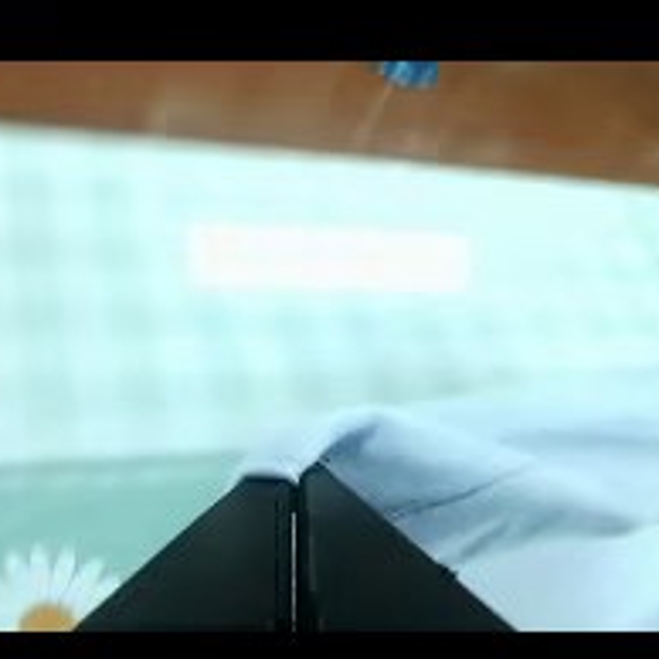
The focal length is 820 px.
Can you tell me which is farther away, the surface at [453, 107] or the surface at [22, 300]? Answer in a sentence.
From the camera's viewpoint, the farther of the surface at [453, 107] and the surface at [22, 300] is the surface at [453, 107].
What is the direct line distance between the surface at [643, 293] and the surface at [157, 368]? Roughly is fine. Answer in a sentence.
The distance of the surface at [643, 293] from the surface at [157, 368] is about 0.63 meters.
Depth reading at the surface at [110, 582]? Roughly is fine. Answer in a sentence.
Relative to the camera, the surface at [110, 582] sits at a depth of 0.58 meters.
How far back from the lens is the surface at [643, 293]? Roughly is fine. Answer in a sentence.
From the viewpoint of this photo, the surface at [643, 293] is 1.02 meters away.
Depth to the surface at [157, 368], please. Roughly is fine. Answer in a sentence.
From the viewpoint of this photo, the surface at [157, 368] is 0.70 meters away.
